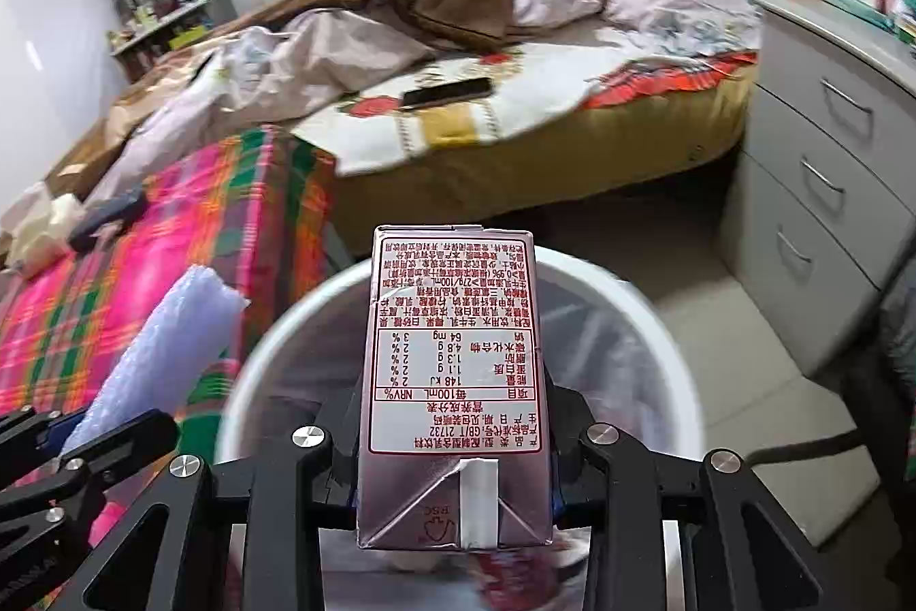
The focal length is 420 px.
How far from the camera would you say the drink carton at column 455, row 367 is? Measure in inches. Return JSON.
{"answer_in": 3}
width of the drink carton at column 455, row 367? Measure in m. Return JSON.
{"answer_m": 0.03}
